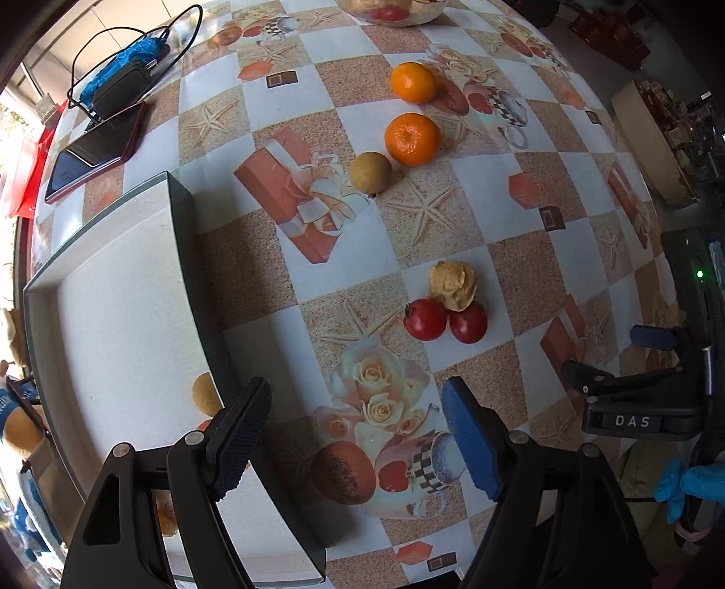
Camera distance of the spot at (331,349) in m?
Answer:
0.162
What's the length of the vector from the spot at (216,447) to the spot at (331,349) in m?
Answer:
0.100
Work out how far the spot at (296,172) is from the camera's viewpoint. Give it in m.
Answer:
0.164
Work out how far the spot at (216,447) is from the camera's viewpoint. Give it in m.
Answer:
0.066
